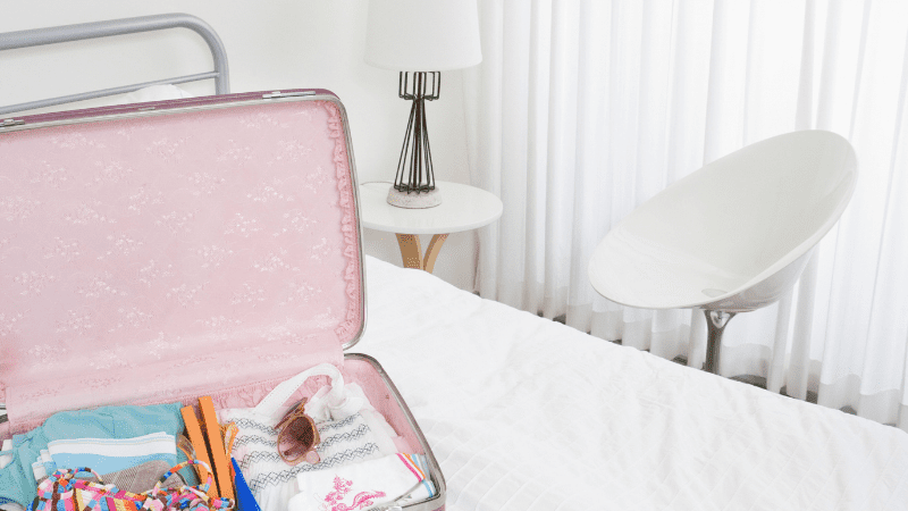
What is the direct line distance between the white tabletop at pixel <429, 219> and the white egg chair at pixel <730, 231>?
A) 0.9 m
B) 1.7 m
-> A
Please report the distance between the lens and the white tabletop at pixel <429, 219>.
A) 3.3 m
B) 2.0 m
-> A
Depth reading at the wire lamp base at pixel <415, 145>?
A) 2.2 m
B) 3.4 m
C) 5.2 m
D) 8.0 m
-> B
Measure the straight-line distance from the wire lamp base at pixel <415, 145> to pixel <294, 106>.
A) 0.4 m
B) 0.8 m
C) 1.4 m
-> C
